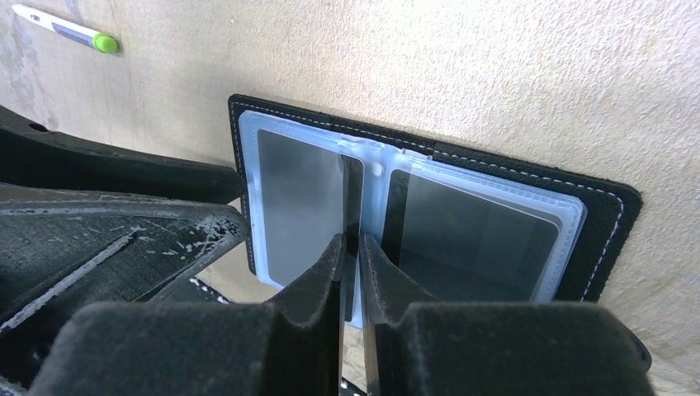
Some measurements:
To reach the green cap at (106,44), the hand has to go left.
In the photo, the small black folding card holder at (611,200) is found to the right of the gripper.
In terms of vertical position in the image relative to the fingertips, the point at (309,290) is further down.
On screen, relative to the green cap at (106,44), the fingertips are lower.
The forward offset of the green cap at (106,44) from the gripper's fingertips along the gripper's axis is 115 mm.
